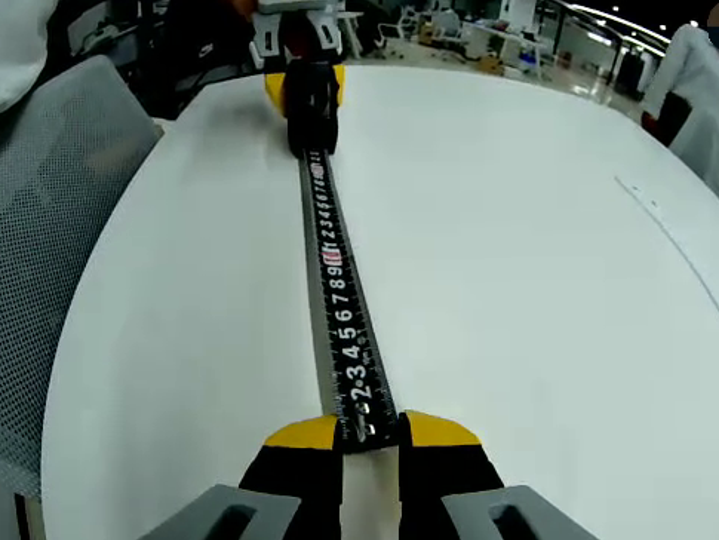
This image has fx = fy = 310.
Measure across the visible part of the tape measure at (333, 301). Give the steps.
Actual size ≈ 2.8 cm
Opposite edges: (312, 307), (363, 294)
Size in the image = sqrt((363 - 312)^2 + (307 - 294)^2) = 53 px
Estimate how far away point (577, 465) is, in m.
0.107
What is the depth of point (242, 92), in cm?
42.6
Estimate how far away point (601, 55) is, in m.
3.440
